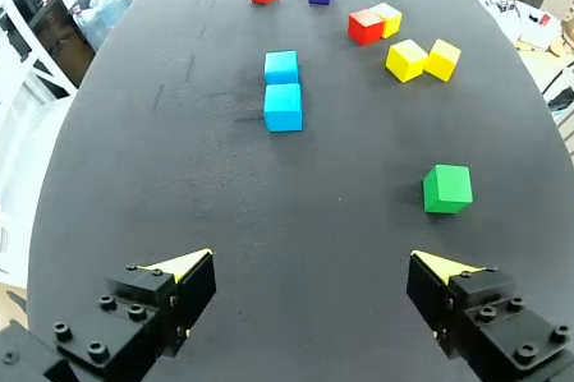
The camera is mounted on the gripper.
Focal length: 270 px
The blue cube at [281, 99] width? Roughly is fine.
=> 3 centimetres
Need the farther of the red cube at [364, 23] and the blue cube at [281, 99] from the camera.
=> the red cube
